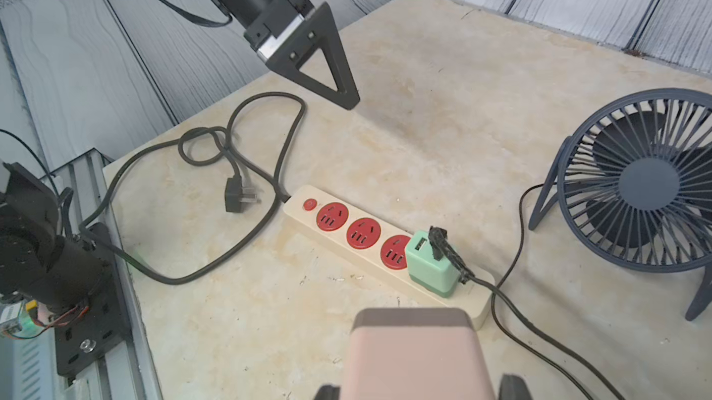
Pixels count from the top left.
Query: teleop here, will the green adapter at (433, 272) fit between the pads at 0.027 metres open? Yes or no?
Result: No.
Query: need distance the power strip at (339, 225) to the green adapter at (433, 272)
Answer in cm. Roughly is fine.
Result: 13 centimetres.
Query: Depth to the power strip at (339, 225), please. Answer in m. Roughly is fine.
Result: 0.35 metres.
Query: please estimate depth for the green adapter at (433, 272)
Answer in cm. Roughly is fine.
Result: 27 centimetres.
